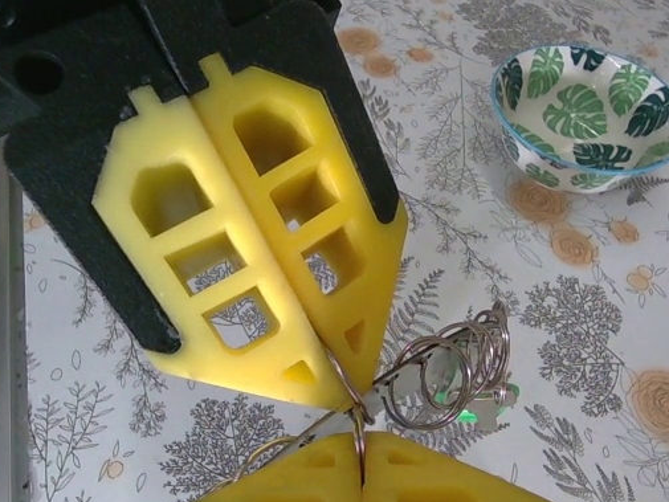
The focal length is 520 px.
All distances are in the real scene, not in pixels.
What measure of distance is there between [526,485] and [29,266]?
29.7 centimetres

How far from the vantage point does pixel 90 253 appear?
76mm

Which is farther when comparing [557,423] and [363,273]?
[557,423]

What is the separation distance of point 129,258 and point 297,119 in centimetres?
3.4

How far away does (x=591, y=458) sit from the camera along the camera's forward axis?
244 mm

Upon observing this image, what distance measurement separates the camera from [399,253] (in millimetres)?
94

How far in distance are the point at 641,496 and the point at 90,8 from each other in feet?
0.928

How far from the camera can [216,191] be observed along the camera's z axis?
8.0cm

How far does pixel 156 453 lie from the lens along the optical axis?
24.6 centimetres

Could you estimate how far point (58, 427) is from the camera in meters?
0.253

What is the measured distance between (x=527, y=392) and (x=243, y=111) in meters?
0.237

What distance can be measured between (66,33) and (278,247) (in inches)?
1.66

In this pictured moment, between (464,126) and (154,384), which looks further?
(464,126)

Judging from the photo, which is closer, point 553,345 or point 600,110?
point 553,345

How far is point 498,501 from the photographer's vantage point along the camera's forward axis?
2.55 inches

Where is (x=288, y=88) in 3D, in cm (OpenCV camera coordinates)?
(-0.7, -2.6, 8.2)

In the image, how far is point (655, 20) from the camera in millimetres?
478

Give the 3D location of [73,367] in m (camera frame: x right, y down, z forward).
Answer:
(-0.136, 0.061, 0.272)

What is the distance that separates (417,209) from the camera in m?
0.337

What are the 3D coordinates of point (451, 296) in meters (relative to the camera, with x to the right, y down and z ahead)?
(0.068, 0.026, 0.298)

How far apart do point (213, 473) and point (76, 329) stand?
11.3 cm

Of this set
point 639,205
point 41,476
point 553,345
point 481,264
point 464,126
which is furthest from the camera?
point 464,126

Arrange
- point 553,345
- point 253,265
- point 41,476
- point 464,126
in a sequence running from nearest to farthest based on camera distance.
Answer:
point 253,265
point 41,476
point 553,345
point 464,126
